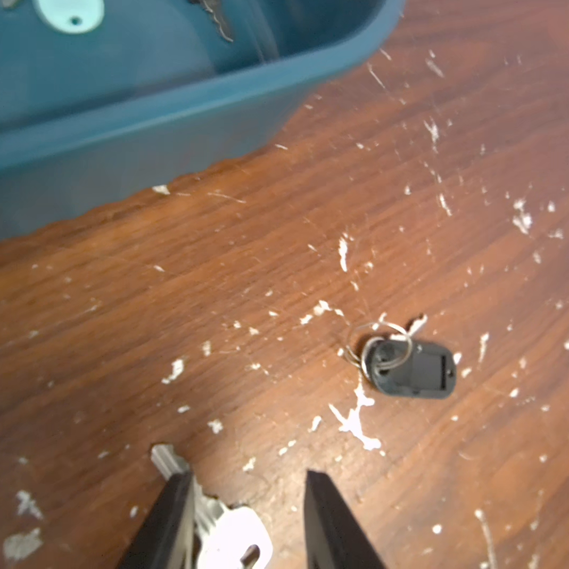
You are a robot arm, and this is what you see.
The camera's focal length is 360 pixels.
Input: Panning which way, right or left, would be sensible if you want the black-fob key at (413, 370) centred in the shot?
Output: right
Input: Suppose the image is a map with north at the top. Is the black-fob key at (413, 370) north of the white-tagged key at (231, 533)?
Output: yes
Input: Picture a shutter sliding up over the image from the bottom. Which gets covered first: the white-tagged key at (231, 533) or the black-fob key at (413, 370)?
Output: the white-tagged key
Input: To decrease the gap between the black-fob key at (413, 370) and the white-tagged key at (231, 533) by moving only the black-fob key at (413, 370), do I sweep it right or left in the image?
Output: left
